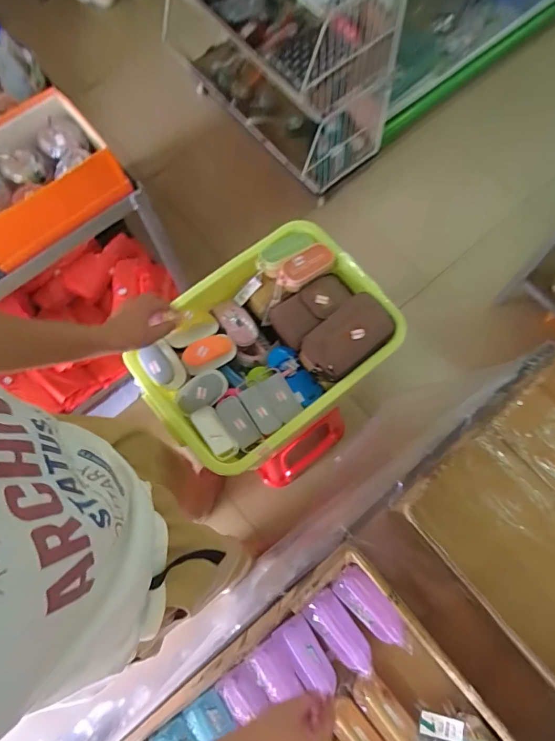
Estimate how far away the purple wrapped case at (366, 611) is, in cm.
64.7
